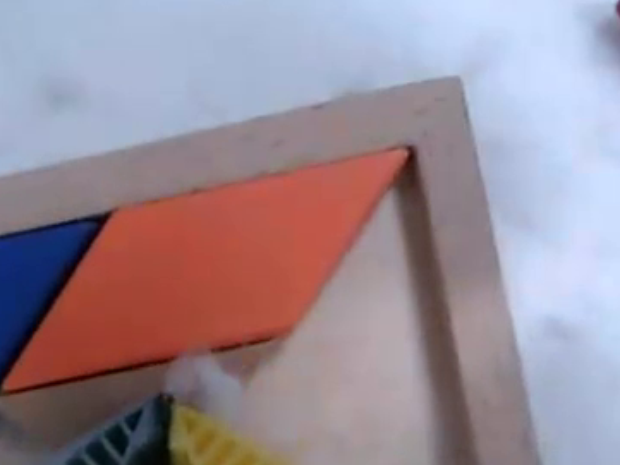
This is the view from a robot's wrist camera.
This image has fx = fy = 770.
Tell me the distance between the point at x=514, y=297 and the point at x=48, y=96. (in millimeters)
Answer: 87 millimeters.
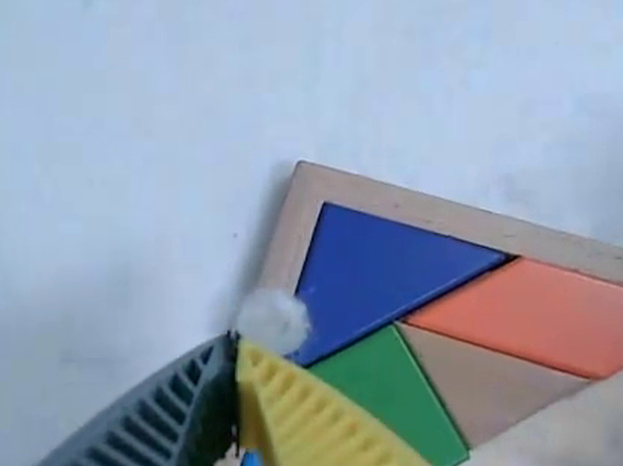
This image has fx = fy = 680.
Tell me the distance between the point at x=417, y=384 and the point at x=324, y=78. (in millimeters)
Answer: 90 millimeters.
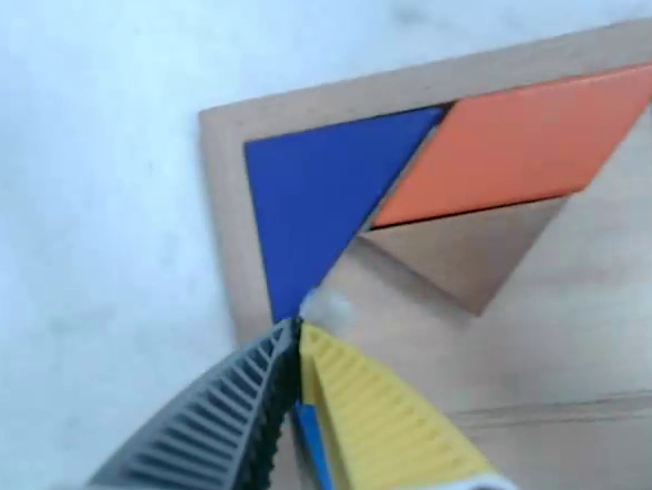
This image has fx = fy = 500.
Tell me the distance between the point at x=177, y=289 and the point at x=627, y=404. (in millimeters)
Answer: 116 millimeters.
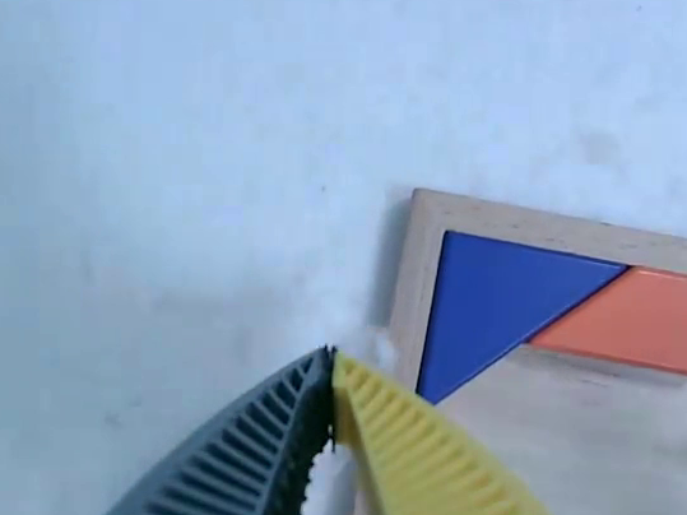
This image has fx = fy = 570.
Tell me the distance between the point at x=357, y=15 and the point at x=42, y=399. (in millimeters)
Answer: 134 millimeters.
